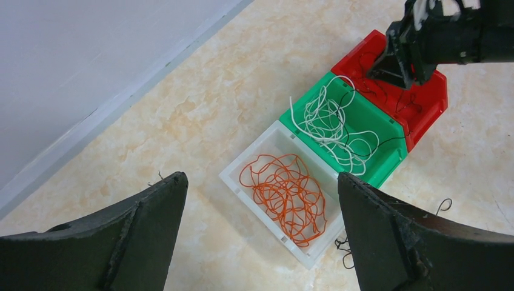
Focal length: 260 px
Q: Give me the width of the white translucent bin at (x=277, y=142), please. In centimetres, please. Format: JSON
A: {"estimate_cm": 11.8}
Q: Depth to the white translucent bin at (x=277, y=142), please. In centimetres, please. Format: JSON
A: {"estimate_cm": 40.6}
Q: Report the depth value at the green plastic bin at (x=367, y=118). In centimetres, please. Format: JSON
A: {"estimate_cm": 41.1}
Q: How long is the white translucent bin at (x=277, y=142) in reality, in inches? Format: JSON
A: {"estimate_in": 7.1}
